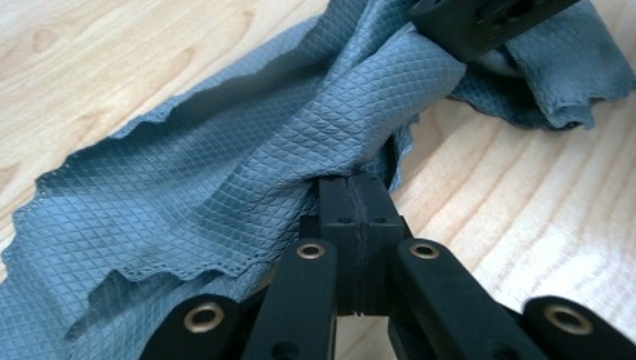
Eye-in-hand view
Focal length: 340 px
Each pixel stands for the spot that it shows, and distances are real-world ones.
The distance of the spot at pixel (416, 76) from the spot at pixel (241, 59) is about 7.6 cm.
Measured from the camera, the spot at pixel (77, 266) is 10.0 cm away.
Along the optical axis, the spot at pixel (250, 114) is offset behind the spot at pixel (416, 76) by 3.7 cm.
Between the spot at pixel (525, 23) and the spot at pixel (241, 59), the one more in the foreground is the spot at pixel (525, 23).
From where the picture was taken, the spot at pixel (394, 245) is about 7.3 cm away.
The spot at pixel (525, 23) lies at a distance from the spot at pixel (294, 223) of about 7.4 cm.
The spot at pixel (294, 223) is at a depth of 8.7 cm.
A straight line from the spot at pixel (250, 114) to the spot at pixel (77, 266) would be 7.3 cm long.
